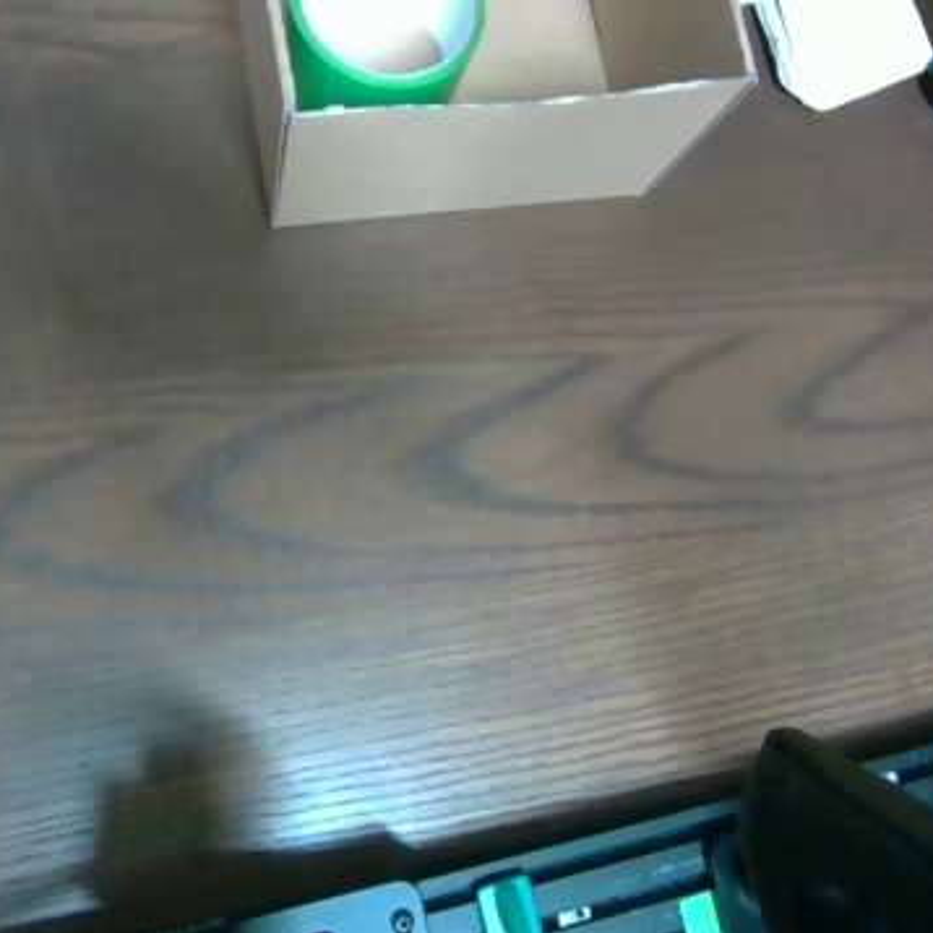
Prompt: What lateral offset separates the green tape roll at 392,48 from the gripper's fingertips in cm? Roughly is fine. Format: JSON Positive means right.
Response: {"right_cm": 2}

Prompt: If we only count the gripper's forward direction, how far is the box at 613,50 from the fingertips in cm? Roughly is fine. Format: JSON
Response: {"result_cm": 41}

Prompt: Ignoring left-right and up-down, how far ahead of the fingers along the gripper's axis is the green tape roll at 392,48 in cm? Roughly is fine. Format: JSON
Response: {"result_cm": 40}

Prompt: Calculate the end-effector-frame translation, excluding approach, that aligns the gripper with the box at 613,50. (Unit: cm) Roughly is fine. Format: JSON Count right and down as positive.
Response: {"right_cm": 13, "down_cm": -8}

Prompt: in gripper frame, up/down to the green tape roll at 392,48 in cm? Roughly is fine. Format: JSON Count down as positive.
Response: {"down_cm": -8}

